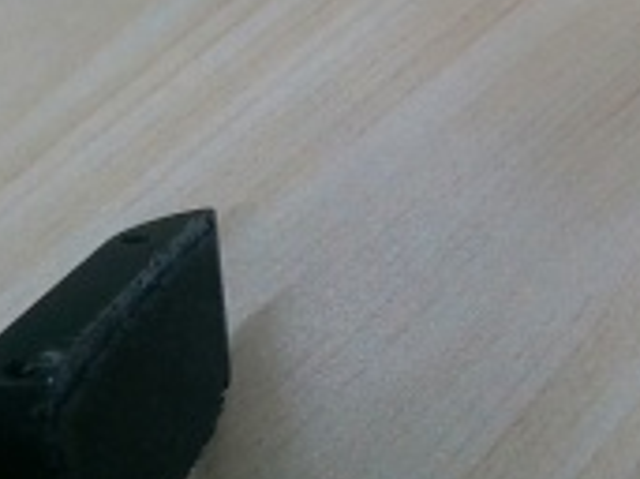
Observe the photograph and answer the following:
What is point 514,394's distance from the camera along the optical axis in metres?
0.100

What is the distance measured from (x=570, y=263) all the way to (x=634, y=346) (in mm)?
14

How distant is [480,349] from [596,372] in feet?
0.049

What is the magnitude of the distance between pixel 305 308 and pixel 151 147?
3.5cm

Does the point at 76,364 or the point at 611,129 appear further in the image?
the point at 611,129

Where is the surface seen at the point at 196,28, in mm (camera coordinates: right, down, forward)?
(-19, -34, 134)

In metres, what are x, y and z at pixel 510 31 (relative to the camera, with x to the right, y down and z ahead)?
(0.030, -0.033, 0.124)

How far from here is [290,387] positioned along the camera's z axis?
0.105m

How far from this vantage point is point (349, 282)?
110 millimetres

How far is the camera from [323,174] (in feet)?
0.388

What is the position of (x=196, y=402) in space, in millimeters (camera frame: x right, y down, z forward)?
(-12, 17, 87)

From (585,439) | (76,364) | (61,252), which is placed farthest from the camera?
(61,252)

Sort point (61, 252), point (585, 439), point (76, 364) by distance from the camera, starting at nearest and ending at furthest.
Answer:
point (76, 364) → point (585, 439) → point (61, 252)

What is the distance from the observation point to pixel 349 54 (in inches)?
5.00

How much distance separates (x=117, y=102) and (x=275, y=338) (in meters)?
0.047

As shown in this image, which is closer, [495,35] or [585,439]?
[585,439]

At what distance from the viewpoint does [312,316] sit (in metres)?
0.109

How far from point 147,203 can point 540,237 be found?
0.182 ft

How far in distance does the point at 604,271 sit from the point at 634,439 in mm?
22

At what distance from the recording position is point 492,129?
0.383 ft

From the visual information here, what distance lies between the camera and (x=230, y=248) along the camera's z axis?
116 mm

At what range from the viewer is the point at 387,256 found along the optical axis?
0.364ft

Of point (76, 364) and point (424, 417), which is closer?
point (76, 364)
